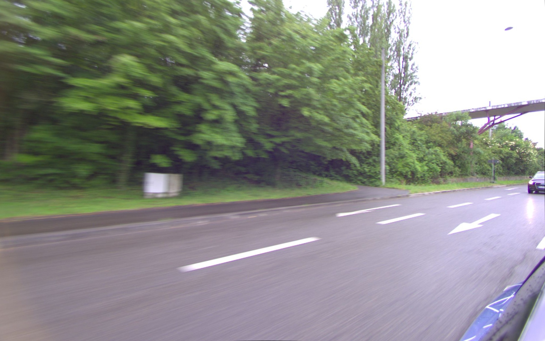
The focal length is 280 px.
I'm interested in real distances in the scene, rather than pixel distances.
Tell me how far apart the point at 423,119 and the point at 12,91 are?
34.7m

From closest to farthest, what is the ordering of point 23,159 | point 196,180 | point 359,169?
point 23,159
point 196,180
point 359,169

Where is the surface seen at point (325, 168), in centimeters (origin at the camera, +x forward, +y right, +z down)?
(2633, 525, 11)

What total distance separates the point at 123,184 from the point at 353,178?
732 inches

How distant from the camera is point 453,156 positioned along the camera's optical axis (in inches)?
1115

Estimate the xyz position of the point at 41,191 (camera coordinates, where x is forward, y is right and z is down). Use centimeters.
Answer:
(1006, -813, 82)

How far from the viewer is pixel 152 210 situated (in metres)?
8.86

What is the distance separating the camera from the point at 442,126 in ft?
99.9

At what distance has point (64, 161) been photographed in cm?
1106

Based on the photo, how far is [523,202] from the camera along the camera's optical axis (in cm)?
1337

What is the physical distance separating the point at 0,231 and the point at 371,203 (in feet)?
40.5

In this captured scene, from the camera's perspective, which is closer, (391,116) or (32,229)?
(32,229)

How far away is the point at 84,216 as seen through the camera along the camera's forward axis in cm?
797

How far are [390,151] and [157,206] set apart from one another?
2125 cm

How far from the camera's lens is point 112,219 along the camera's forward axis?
24.0ft

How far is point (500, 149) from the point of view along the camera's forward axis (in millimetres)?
36695

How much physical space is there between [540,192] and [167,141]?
82.0 ft

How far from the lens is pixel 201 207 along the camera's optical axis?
9.85 meters

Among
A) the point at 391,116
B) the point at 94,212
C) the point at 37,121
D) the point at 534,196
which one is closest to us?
the point at 94,212

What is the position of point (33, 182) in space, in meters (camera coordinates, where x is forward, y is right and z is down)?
(10.37, -8.66, 0.53)

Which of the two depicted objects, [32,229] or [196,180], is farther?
[196,180]

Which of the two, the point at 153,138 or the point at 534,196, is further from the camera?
the point at 534,196

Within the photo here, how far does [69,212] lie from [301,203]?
783cm
